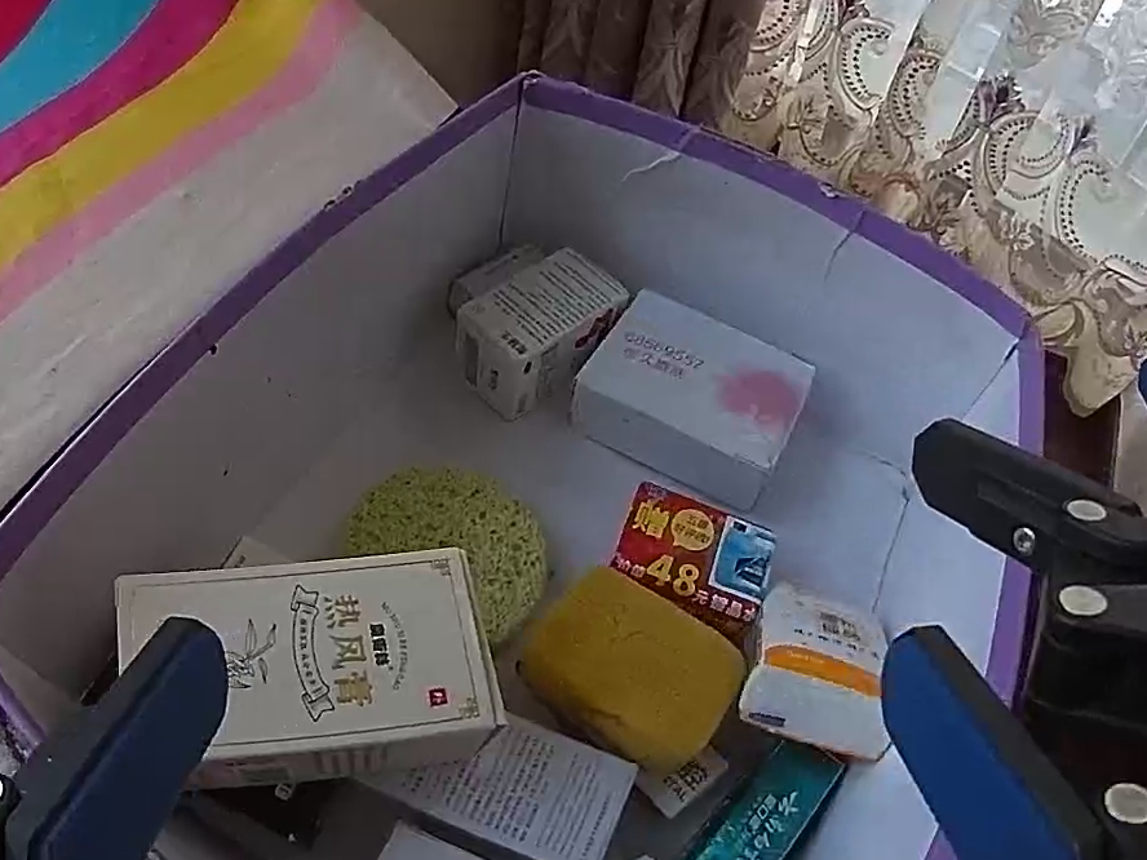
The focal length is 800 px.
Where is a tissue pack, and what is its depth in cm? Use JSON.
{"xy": [818, 673], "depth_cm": 23.7}
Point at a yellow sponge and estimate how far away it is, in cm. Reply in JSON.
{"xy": [630, 666], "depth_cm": 24.4}
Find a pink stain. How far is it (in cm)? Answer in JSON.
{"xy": [767, 394], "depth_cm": 33.8}
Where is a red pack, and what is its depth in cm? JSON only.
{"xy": [695, 550], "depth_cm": 28.7}
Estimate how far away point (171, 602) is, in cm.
18.4
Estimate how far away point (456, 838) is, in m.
0.22
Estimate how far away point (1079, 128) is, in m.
0.77
